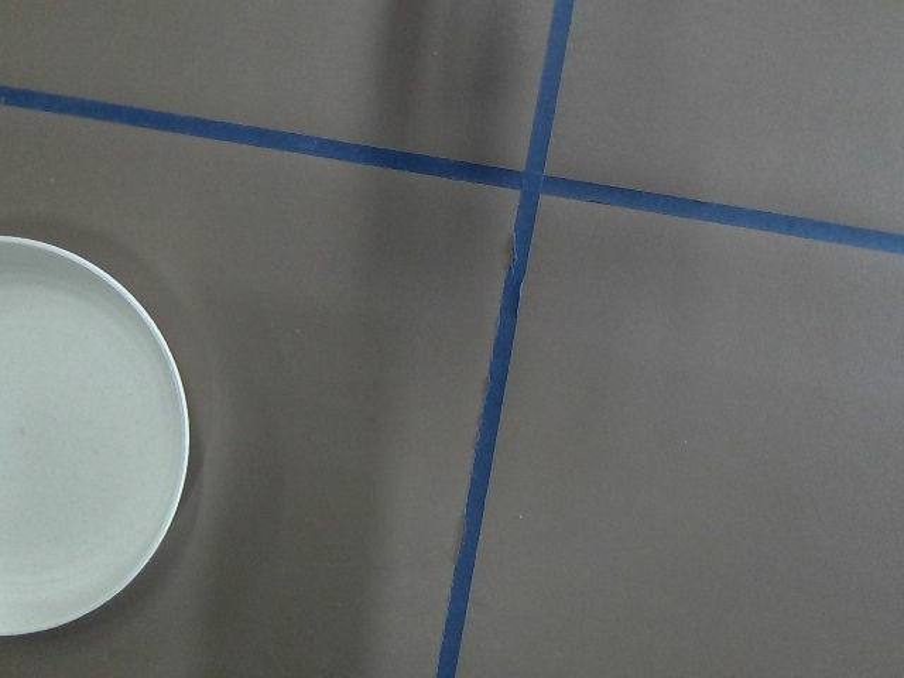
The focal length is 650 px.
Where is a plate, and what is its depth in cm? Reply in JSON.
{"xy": [71, 438], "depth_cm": 35.2}
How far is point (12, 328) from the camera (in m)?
0.35
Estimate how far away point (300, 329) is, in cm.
34.9
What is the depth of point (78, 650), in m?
0.36
